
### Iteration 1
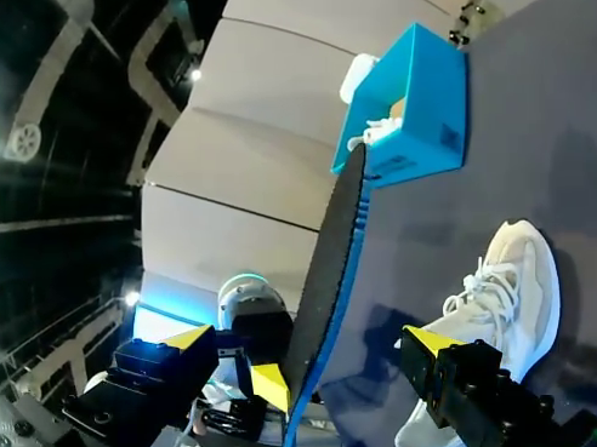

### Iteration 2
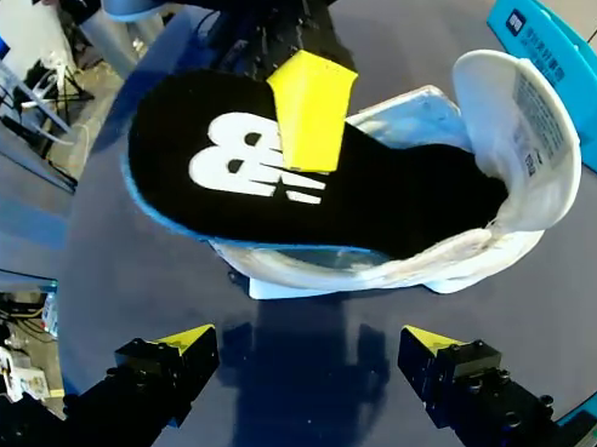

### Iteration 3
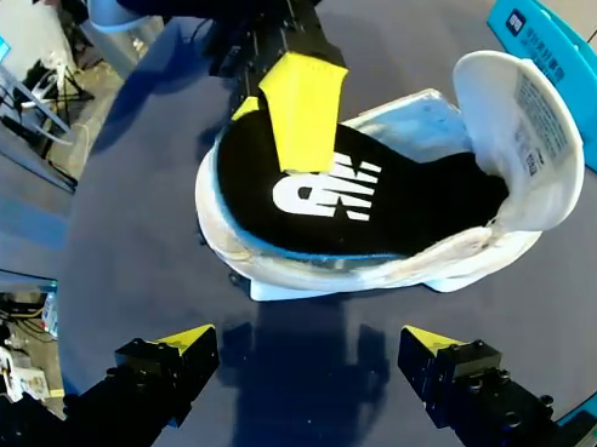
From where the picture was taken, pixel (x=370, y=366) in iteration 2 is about 0.17 metres away.
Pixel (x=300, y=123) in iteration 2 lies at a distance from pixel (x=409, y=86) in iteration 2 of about 0.25 metres.
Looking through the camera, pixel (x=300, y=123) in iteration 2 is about 0.07 metres away.
